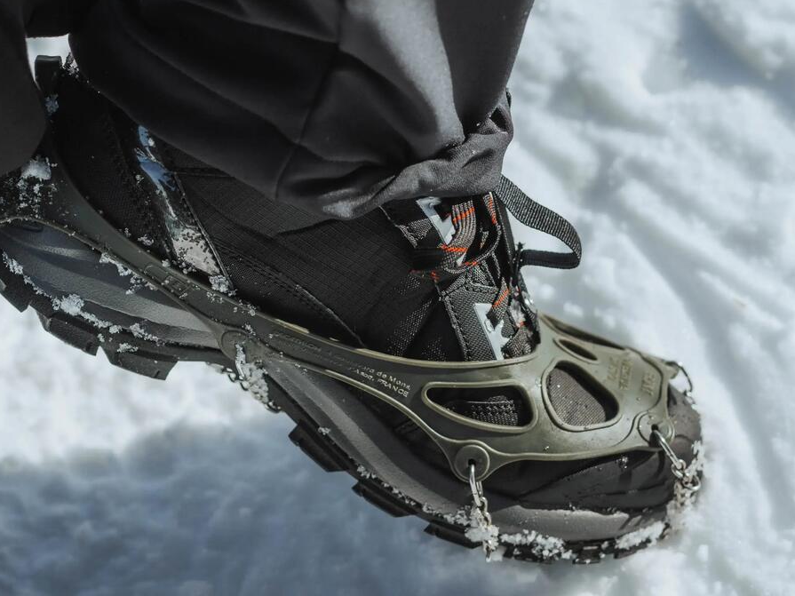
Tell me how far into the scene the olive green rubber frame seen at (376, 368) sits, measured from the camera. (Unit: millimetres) About 443 millimetres
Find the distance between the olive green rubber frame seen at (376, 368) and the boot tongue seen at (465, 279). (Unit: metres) About 0.048 metres
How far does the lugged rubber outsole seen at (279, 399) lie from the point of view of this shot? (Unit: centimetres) About 47.0 centimetres
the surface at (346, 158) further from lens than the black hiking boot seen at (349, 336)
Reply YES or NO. NO
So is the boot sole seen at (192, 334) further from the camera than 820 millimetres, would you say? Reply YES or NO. NO
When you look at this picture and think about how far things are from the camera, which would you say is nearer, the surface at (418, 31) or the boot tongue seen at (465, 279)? The surface at (418, 31)
